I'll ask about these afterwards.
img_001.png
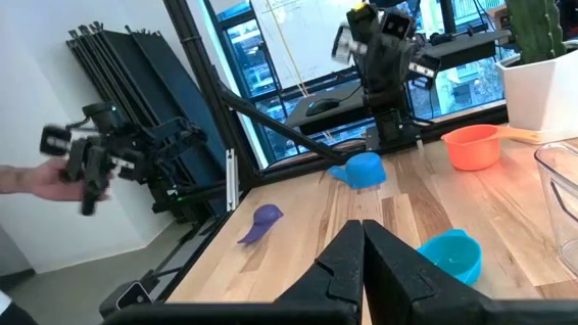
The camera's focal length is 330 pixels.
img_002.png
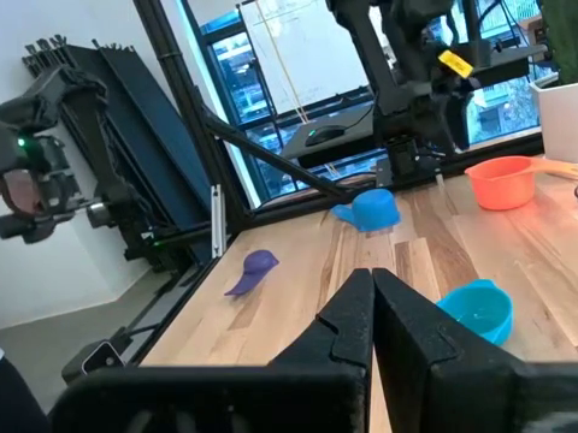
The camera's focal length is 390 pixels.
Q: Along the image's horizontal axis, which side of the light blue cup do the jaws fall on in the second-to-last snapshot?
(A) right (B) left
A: (B) left
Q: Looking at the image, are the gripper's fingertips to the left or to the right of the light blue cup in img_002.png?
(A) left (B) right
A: (A) left
